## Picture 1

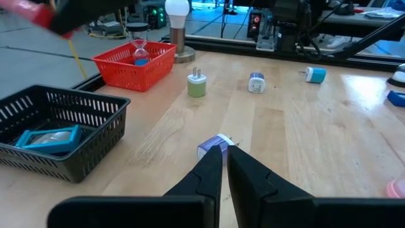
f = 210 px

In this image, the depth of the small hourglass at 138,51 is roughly 45.5 cm.
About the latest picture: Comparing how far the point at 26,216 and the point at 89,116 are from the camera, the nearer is the point at 26,216.
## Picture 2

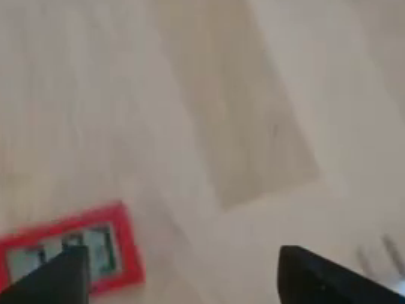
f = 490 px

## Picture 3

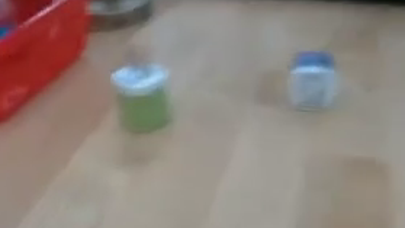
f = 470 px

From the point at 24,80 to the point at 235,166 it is 16.7 cm.
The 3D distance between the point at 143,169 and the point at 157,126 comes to 4.3 cm.
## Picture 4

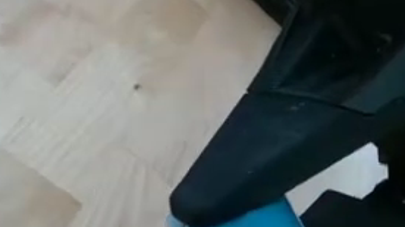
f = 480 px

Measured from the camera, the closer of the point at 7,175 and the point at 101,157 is the point at 7,175.
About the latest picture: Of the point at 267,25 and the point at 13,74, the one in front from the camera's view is the point at 13,74.
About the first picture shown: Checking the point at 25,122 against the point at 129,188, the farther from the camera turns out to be the point at 25,122.
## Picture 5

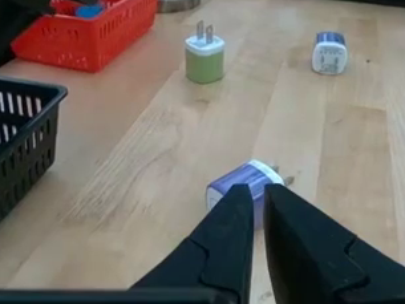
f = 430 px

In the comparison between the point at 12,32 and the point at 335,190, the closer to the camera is the point at 12,32.
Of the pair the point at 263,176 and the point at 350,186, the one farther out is the point at 350,186.
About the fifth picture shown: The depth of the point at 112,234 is 24.4 cm.
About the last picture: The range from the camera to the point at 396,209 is 25.9 cm.
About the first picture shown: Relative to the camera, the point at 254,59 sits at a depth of 57.1 cm.
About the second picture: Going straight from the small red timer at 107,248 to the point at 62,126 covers 6.2 cm.
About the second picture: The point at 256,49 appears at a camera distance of 23.4 cm.
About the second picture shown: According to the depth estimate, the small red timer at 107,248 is 18.8 cm from the camera.
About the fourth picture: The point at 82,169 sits 23.7 cm from the camera.
